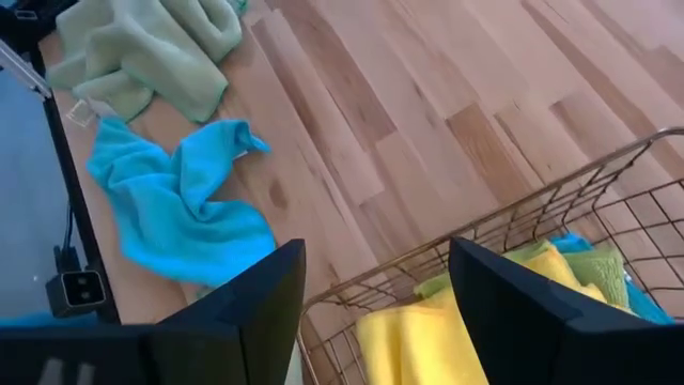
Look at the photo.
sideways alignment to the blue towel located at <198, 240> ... left: 174 millimetres
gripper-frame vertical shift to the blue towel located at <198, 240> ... down: 125 millimetres
